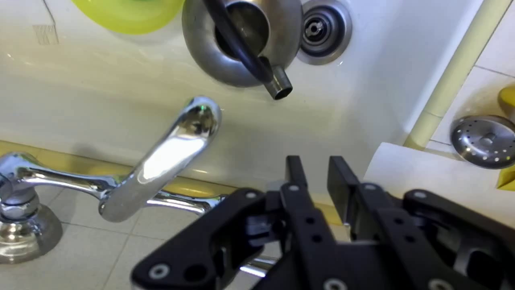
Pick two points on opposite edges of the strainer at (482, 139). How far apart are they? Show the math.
Physical size ≈ 7.3 cm
Endpoints: (482, 115), (482, 167)
Size in pixels = 167 − 115 = 52 px
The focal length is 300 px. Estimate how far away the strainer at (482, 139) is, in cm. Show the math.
Distance = focal length × physical size / size in pixels = 300 × 7.3 / 52 = 42.1 cm
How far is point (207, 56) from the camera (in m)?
0.423
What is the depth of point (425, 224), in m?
0.116
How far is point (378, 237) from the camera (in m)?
0.099
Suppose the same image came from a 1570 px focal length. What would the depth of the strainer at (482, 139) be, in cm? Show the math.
Distance = focal length × physical size / size in pixels = 1570 × 7.3 / 52 = 220.4 cm
